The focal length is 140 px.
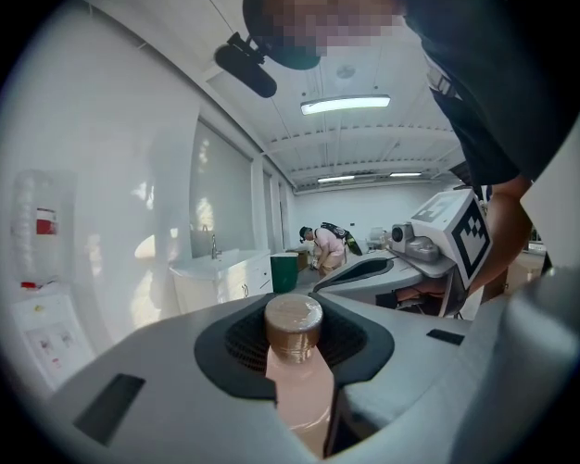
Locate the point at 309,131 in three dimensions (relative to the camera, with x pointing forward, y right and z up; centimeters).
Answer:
(258.2, 43.4, 215.0)

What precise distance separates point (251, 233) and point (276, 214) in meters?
1.419

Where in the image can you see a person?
[323, 249]

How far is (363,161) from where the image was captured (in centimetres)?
404.0

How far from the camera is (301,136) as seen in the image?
106.46 inches

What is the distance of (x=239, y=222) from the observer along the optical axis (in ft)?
7.974

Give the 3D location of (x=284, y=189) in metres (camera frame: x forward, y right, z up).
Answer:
(4.776, -0.179, 1.508)

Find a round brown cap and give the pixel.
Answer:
(294,326)

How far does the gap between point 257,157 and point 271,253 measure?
2.459 metres

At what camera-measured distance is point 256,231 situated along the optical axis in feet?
9.722

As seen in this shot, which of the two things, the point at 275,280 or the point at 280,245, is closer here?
the point at 275,280

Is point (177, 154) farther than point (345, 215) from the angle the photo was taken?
No

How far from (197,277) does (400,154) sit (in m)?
5.532

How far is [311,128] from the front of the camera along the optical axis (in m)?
2.448

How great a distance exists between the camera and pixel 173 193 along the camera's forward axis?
1.044 m

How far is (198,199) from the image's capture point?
5.015 feet

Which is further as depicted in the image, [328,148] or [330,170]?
[330,170]

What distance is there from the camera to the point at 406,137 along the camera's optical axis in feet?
7.261

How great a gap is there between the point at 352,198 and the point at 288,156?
3.037 meters
